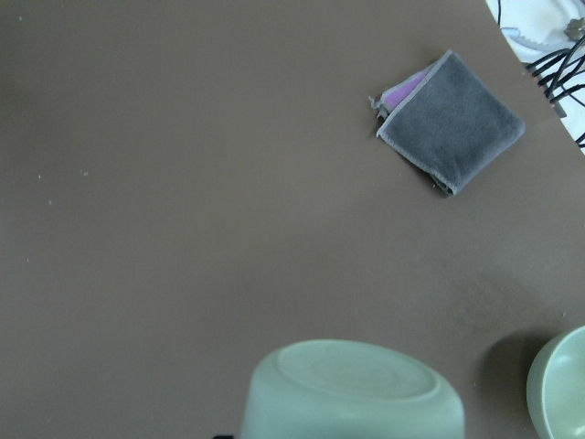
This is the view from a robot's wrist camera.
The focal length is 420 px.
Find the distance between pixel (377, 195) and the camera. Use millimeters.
It's 436 millimeters away.

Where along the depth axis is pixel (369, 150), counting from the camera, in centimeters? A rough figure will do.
45 centimeters.

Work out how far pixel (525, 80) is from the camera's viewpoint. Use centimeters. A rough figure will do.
49 centimeters or so.

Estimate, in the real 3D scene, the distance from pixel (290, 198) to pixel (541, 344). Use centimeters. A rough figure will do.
I get 28 centimeters.

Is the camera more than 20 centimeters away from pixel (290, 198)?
Yes.

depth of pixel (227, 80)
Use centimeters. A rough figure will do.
The camera is 45 centimeters from pixel (227, 80).

